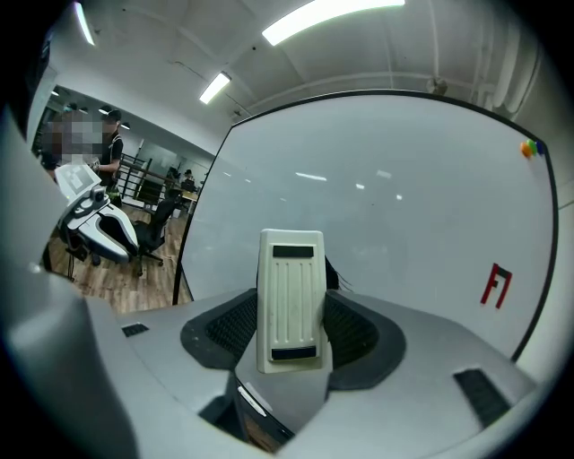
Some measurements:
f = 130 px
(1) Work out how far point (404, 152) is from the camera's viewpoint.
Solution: Around 17.1 centimeters.
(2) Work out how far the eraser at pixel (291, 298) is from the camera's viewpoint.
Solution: Around 9.0 centimeters.
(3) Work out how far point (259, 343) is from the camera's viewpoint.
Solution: Around 8.0 centimeters.
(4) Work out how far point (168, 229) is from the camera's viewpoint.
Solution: Around 280.4 centimeters.
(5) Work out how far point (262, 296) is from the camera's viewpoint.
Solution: Around 8.9 centimeters.
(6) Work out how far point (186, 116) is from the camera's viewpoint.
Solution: Around 288.9 centimeters.
